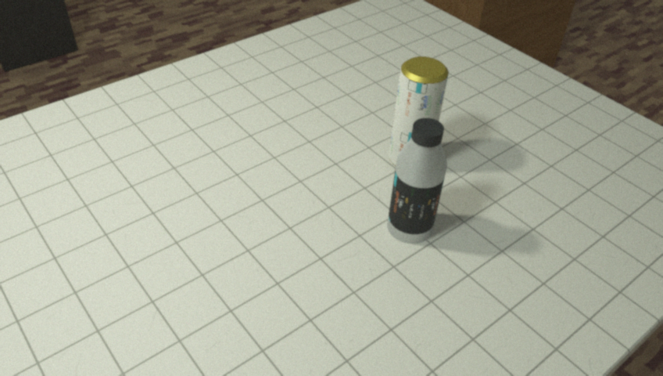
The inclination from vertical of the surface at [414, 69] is 90 deg.
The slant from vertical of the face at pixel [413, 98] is 0 deg.
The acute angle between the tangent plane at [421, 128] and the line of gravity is 89 deg.
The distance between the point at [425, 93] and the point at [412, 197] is 0.125 m.
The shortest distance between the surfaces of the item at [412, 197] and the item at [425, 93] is 0.065 m.
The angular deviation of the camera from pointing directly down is 47 deg.
